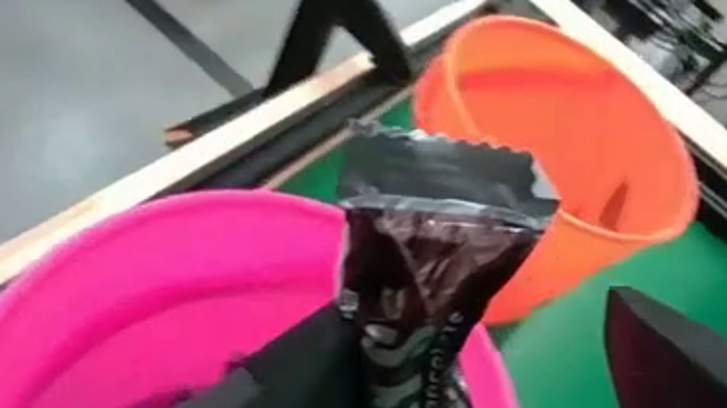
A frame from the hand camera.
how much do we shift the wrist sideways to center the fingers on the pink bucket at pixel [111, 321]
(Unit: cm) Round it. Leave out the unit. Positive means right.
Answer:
-11
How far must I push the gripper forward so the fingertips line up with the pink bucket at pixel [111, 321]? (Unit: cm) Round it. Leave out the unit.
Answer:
7
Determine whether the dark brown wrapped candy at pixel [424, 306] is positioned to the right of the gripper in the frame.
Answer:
Nope.
